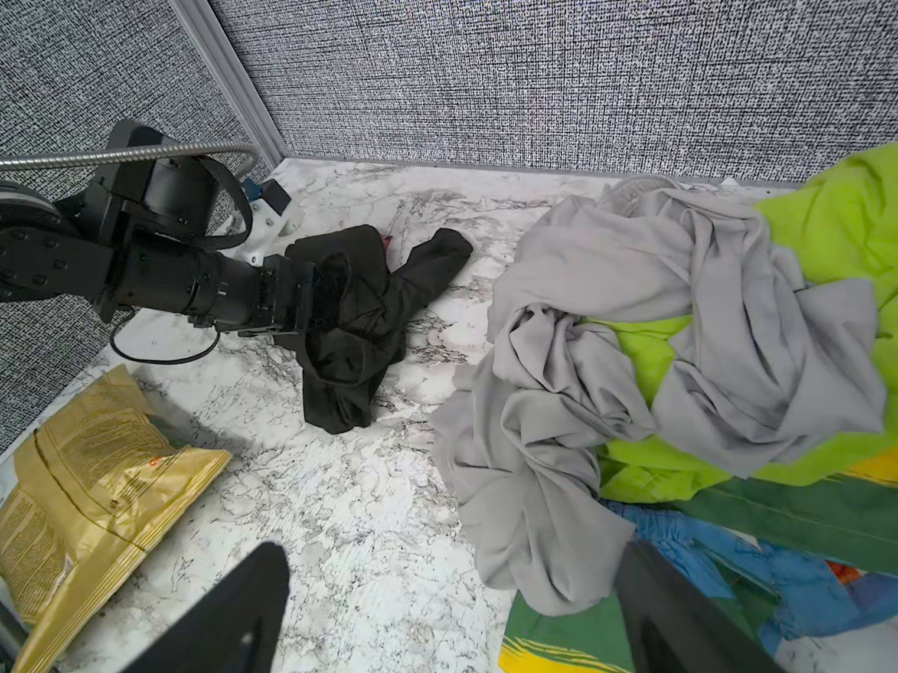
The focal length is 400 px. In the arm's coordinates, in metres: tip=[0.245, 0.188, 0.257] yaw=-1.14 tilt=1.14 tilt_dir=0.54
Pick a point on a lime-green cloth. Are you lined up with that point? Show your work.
Lime-green cloth: pixel (874, 222)
Spot straight below the gripper: (524, 632)
Offset right in the picture ≈ 0.273 m
Offset up in the picture ≈ 0.209 m
Picture right, in the arm's axes = (cos(yaw), sin(yaw)) = (cos(-1.14), sin(-1.14)) = (0.418, -0.909)
Picture up, in the arm's axes = (-sin(yaw), cos(yaw)) = (0.909, 0.418)
Move = offset right × picture right + offset up × picture up = 0.273 × (0.418, -0.909) + 0.209 × (0.909, 0.418) = (0.304, -0.161) m
New position = tip + move = (0.245, 0.188) + (0.304, -0.161) = (0.549, 0.027) m
Distance to move = √(0.304² + (-0.161)²) = 0.344 m
Lined up (within 0.02 m)? 0.344 ≥ 0.02, so no
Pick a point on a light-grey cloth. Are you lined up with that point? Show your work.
Light-grey cloth: pixel (772, 379)
Spot straight below the gripper: (524, 632)
Offset right in the picture ≈ 0.177 m
Offset up in the picture ≈ 0.118 m
Picture right, in the arm's axes = (cos(yaw), sin(yaw)) = (cos(-1.14), sin(-1.14)) = (0.418, -0.909)
Picture up, in the arm's axes = (-sin(yaw), cos(yaw)) = (0.909, 0.418)
Move = offset right × picture right + offset up × picture up = 0.177 × (0.418, -0.909) + 0.118 × (0.909, 0.418) = (0.181, -0.112) m
New position = tip + move = (0.245, 0.188) + (0.181, -0.112) = (0.426, 0.076) m
Distance to move = √(0.181² + (-0.112)²) = 0.213 m
Lined up (within 0.02 m)? 0.213 ≥ 0.02, so no
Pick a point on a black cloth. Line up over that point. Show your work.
Black cloth: pixel (347, 355)
Spot straight below the gripper: (524, 632)
Offset right in the picture ≈ -0.153 m
Offset up in the picture ≈ 0.220 m
Picture right, in the arm's axes = (cos(yaw), sin(yaw)) = (cos(-1.14), sin(-1.14)) = (0.418, -0.909)
Picture up, in the arm's axes = (-sin(yaw), cos(yaw)) = (0.909, 0.418)
Move = offset right × picture right + offset up × picture up = -0.153 × (0.418, -0.909) + 0.220 × (0.909, 0.418) = (0.136, 0.231) m
New position = tip + move = (0.245, 0.188) + (0.136, 0.231) = (0.381, 0.419) m
Distance to move = √(0.136² + 0.231²) = 0.268 m
Lined up before the move (within 0.02 m)? 0.268 ≥ 0.02, so no
